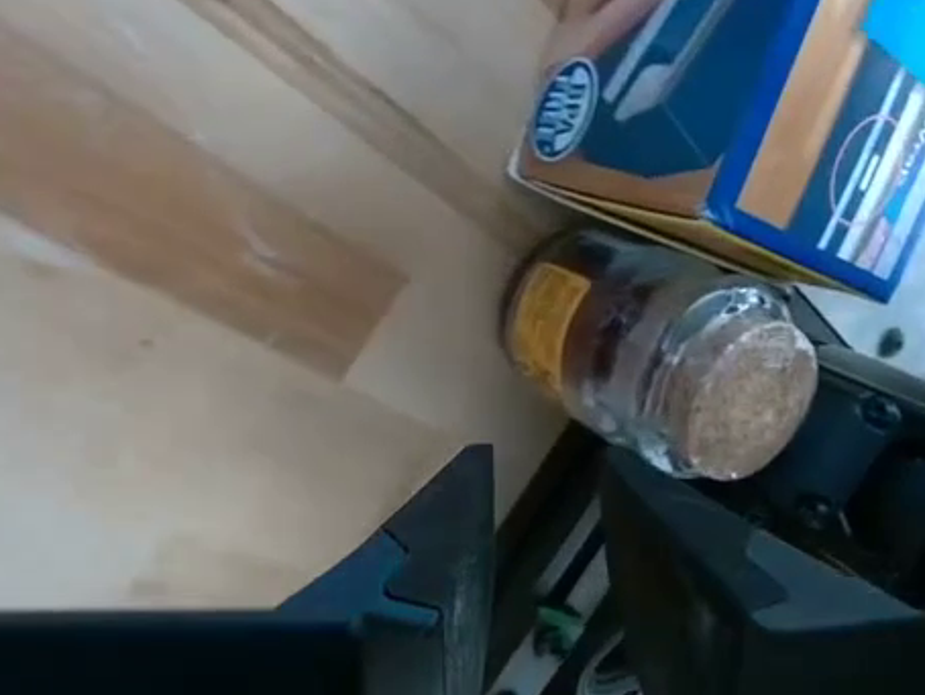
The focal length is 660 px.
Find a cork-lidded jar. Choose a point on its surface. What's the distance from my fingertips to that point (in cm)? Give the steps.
Where the fingertips would meet: pixel (553, 474), depth ≈ 10.9 cm
Cork-lidded jar: pixel (665, 367), depth ≈ 11.2 cm
Ahead = object depth − fingertip depth = 11.2 − 10.9 = 0.3 cm
Right of the fingertips ≈ 1.9 cm
Down from the fingertips ≈ -1.7 cm
Straight-line distance = √(ahead² + right² + down²) = √(0.3² + 1.9² + (-1.7)²) = 2.6 cm
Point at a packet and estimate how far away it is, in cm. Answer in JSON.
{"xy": [783, 131], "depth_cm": 9.9}
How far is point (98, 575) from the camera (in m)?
0.132
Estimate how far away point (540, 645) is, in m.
0.165
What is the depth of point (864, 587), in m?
0.062
